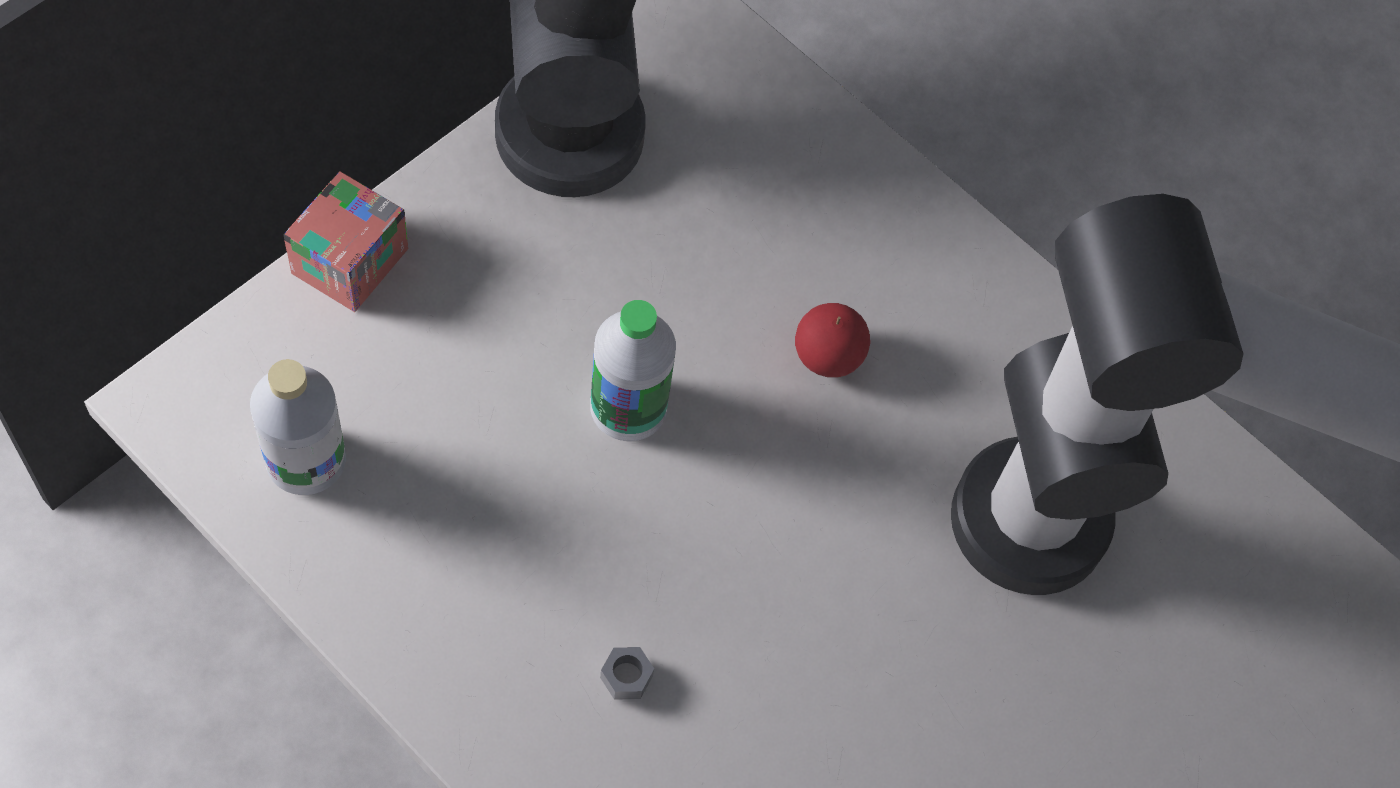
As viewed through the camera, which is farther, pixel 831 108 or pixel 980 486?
pixel 831 108

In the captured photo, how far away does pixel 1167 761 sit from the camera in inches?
65.38

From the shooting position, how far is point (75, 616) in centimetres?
232.1

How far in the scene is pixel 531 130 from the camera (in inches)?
72.85

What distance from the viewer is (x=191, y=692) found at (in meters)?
2.291

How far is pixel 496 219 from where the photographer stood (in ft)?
6.062

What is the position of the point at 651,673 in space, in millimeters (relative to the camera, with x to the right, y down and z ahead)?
(-40, 232, 1637)

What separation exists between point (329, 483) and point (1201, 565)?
76.9 centimetres

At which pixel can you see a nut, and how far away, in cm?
(631, 658), 164.9 cm

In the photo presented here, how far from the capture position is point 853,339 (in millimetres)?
1754

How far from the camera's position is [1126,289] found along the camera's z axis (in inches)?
53.18

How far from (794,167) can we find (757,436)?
11.50 inches

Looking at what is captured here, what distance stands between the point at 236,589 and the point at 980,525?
3.384 ft

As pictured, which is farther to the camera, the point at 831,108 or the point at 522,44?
the point at 831,108

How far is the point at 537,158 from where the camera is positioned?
1841 millimetres

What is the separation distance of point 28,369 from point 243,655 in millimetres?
429

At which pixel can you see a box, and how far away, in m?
[346, 241], 1.744 m

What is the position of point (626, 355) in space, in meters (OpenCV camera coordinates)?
(-0.061, -0.032, 1.640)
